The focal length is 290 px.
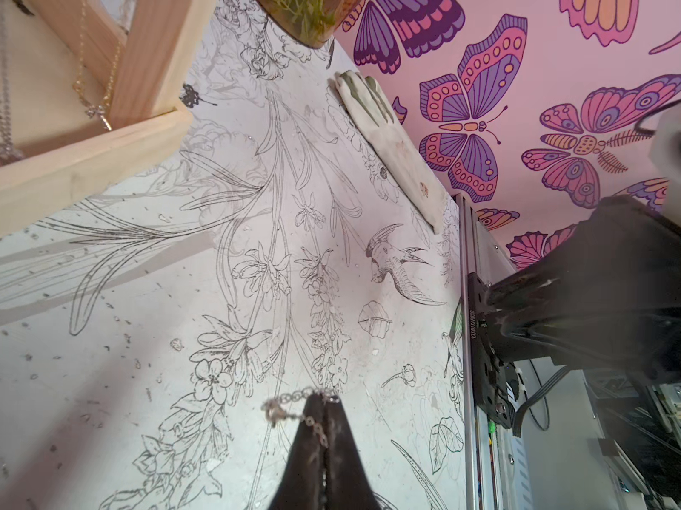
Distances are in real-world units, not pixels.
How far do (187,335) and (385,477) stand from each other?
0.568ft

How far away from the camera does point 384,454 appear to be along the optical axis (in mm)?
222

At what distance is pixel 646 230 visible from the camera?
0.174m

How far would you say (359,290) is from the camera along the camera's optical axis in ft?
0.888

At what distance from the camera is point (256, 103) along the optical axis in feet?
0.861

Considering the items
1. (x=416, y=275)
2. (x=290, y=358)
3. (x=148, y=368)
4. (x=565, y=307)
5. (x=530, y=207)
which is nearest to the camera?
(x=148, y=368)

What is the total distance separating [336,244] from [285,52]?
232 millimetres

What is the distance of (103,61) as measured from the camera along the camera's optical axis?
0.507 ft

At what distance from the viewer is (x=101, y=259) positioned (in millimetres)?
136

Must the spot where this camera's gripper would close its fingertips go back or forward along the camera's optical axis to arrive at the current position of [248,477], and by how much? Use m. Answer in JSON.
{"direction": "forward", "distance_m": 0.054}

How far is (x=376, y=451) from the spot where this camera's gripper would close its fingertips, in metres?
0.154

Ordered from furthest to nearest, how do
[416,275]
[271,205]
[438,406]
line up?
[416,275] → [438,406] → [271,205]

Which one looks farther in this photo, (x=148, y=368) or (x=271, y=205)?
(x=271, y=205)

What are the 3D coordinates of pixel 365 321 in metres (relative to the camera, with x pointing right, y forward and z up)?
(0.021, 0.261, -0.056)

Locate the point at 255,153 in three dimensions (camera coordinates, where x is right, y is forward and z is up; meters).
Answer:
(-0.073, 0.238, 0.081)

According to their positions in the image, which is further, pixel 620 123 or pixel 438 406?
pixel 620 123

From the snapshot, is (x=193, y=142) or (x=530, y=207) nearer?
(x=193, y=142)

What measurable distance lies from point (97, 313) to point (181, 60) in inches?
4.67

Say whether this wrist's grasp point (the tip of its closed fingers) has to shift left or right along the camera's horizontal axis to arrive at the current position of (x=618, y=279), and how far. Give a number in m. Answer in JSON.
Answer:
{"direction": "right", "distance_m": 0.155}

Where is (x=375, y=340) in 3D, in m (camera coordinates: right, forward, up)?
(0.030, 0.262, -0.072)

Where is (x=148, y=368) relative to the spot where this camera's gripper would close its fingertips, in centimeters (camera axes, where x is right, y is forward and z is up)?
(-8.8, 3.9, -0.3)

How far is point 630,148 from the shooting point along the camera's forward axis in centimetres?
49.8

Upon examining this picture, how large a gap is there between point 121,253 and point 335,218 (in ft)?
0.597

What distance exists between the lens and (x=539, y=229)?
638 millimetres

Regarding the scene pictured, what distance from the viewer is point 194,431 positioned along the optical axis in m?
0.139

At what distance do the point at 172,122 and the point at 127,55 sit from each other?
32mm

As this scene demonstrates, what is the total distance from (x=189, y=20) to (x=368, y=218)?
9.51 inches
